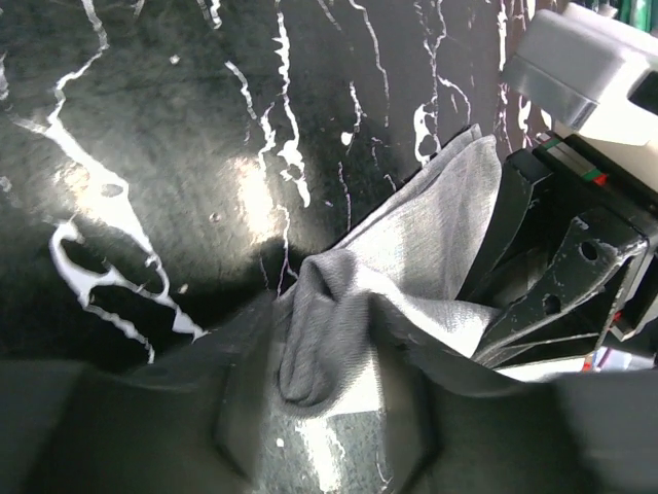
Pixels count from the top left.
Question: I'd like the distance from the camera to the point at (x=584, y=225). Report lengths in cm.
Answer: roughly 14.7 centimeters

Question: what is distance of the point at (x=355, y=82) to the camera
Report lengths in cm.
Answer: roughly 17.2 centimeters

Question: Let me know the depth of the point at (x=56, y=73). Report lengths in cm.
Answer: roughly 10.0 centimeters

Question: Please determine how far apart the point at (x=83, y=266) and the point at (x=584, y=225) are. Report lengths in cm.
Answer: roughly 16.7 centimeters

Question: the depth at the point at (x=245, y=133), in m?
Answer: roughly 0.139 meters

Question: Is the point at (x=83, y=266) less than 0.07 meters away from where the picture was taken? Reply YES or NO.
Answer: NO

